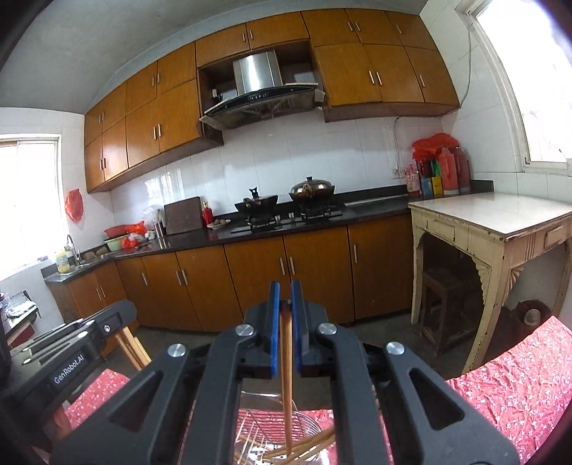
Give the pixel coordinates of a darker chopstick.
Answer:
(286, 375)

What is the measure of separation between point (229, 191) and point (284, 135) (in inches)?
25.78

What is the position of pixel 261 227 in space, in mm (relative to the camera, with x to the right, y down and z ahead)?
(-146, -36, 1364)

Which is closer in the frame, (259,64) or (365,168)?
(259,64)

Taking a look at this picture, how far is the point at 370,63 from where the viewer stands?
1114 mm

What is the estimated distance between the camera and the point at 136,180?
1.896 meters

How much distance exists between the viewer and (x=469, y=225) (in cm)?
53.4

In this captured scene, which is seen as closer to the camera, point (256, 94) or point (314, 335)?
point (314, 335)

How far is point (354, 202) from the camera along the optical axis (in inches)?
65.33

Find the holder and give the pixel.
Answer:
(264, 426)

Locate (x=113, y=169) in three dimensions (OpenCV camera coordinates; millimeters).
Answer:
(-1588, -596, 1506)

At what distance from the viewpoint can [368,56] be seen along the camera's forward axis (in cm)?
110.2

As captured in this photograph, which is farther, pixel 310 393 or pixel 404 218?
pixel 404 218

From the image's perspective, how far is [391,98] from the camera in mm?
1162

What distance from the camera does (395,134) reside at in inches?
60.66

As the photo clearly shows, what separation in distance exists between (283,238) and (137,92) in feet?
6.037

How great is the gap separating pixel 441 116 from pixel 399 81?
647mm

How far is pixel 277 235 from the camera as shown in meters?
1.254

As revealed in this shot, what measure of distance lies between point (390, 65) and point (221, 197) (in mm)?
1729
